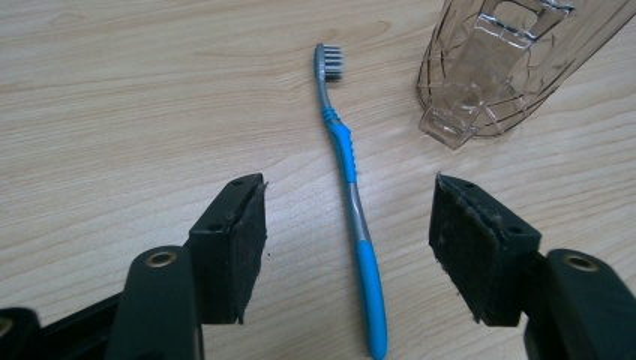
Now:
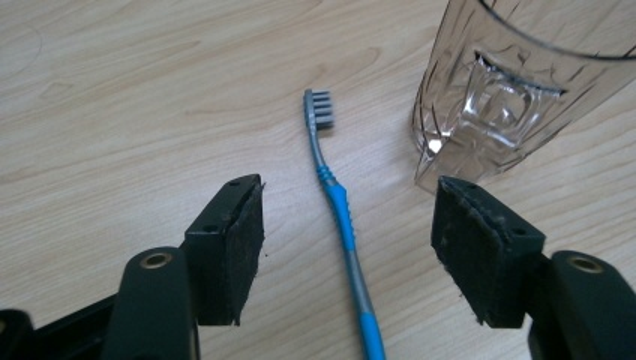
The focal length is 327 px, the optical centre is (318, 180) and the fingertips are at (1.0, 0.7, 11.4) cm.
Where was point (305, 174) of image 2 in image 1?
[311, 117]
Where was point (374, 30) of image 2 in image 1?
[385, 8]
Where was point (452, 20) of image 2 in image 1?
out of view
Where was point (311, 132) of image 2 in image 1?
[319, 80]
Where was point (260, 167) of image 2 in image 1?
[266, 107]
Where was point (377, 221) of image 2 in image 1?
[378, 165]
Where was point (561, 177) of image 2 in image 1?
[557, 147]
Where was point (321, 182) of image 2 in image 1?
[326, 122]
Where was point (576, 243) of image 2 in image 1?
[571, 204]
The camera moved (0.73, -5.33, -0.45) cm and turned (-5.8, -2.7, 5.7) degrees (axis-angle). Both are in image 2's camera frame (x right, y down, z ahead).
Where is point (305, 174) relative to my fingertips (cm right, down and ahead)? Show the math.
Match in image 1: (311, 117)
Lens distortion: small
Corrected for the turn = (311, 117) rotated by (5.8, 2.7, -5.7) degrees = (318, 82)
Parallax in y = 82 - 174 = -92 px
Pixels from centre = 82 - 180 = -98 px
Depth = (focal length × move down - pixels from centre × move ahead) / parallax = (327 × (-5.33) - (-98) × (-0.45)) / (-92) = (-1742.91 - 44.1) / (-92) = -1787.01 / (-92) = 19.4 cm
Right of the camera = (x - centre x) × depth / focal length = (305 - 318) × 19.4 / 327 = -0.8 cm
Down from the camera = (y - centre y) × depth / focal length = (174 - 180) × 19.4 / 327 = -0.4 cm
From the fingertips = (right, down, depth) - fingertips = (-0.8, -0.4, 19.4) - (1.0, 0.7, 11.4) = (-1.8, -1.1, 8.0) cm
Between the fingers? no
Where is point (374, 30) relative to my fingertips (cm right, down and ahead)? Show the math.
Match in image 1: (385, 8)
Lens distortion: small
Corrected for the turn = (385, 8) rotated by (5.8, 2.7, -5.7) degrees = (385, -46)
Parallax in y = -46 - 30 = -76 px
Pixels from centre = -46 - 180 = -226 px
Depth = (focal length × move down - pixels from centre × move ahead) / parallax = (327 × (-5.33) - (-226) × (-0.45)) / (-76) = (-1742.91 - 101.7) / (-76) = -1844.61 / (-76) = 24.3 cm
Right of the camera = (x - centre x) × depth / focal length = (374 - 318) × 24.3 / 327 = 4.2 cm
Down from the camera = (y - centre y) × depth / focal length = (30 - 180) × 24.3 / 327 = -11.1 cm
From the fingertips = (right, down, depth) - fingertips = (4.2, -11.1, 24.3) - (1.0, 0.7, 11.4) = (3.2, -11.8, 12.9) cm
Between the fingers? no
